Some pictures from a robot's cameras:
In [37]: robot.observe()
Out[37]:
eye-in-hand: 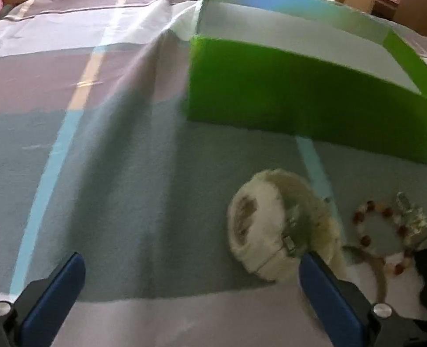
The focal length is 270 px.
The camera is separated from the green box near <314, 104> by 0.190 m.
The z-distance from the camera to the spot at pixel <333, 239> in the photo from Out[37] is 0.140 m.
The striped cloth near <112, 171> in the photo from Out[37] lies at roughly 0.171 m from the camera.
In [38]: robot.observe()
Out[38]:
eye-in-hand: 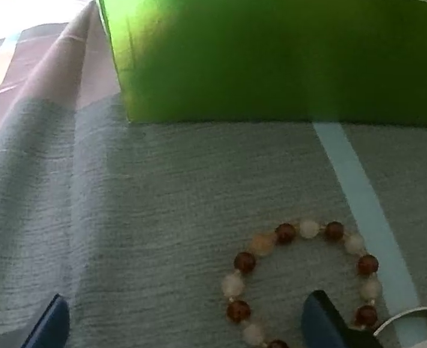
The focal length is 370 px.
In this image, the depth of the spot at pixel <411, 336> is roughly 0.113 m.
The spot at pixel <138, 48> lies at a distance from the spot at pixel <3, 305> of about 0.117 m.
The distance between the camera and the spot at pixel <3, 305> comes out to 0.119 m.
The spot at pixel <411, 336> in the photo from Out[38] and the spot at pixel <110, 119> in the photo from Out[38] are 0.168 m apart.
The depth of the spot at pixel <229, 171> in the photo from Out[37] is 0.189 m.
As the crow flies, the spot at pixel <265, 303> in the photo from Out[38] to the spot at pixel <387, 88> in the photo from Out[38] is 0.114 m.
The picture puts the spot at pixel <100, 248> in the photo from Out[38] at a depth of 0.137 m.
